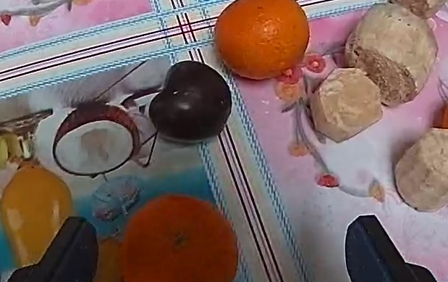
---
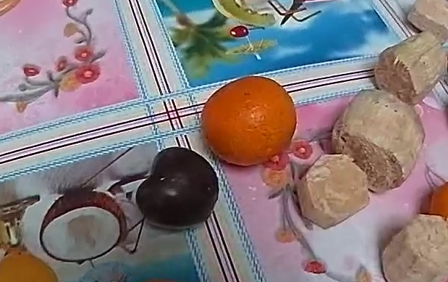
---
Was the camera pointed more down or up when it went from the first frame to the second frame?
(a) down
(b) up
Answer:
(b)
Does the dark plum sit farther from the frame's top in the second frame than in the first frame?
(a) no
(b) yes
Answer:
(b)
